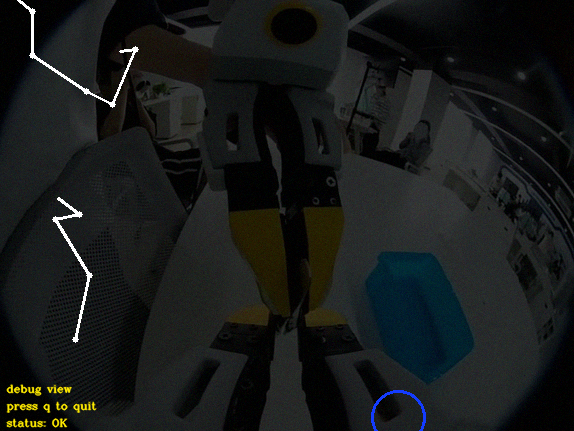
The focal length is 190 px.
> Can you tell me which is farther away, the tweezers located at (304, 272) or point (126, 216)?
point (126, 216)
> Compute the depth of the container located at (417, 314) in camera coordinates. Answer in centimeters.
19.5
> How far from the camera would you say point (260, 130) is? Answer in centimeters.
8.8
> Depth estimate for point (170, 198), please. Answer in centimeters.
23.7
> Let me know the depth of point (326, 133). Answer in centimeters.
9.6
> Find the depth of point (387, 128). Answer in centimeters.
346.9
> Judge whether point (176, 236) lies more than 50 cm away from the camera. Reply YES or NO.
NO
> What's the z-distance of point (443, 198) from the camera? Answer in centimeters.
62.2
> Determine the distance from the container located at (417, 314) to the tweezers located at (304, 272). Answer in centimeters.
23.9
